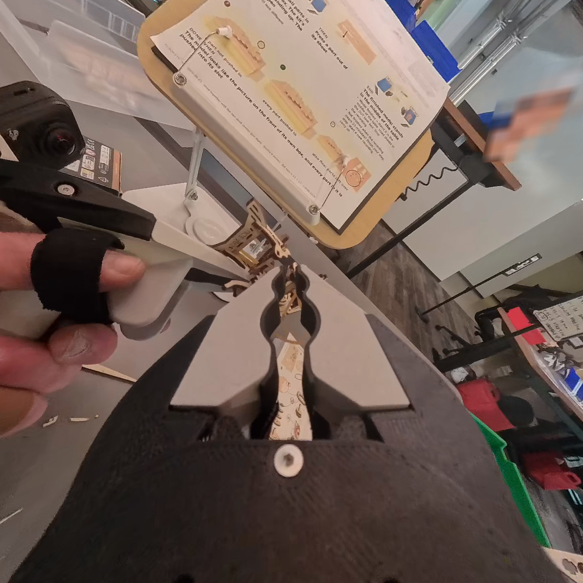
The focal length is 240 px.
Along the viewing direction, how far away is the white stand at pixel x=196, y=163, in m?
It's 0.36m away.
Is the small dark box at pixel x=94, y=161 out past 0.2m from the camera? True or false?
true
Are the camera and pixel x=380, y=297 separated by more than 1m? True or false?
true
